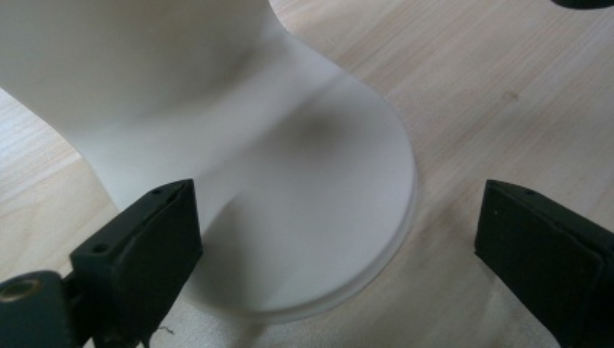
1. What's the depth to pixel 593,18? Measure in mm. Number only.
144
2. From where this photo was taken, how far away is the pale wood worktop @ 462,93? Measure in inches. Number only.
5.1
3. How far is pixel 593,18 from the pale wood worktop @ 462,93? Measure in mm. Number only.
79
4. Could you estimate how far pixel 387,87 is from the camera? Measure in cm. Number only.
13.7
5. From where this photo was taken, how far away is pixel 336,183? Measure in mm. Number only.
111
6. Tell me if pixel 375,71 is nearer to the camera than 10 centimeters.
no
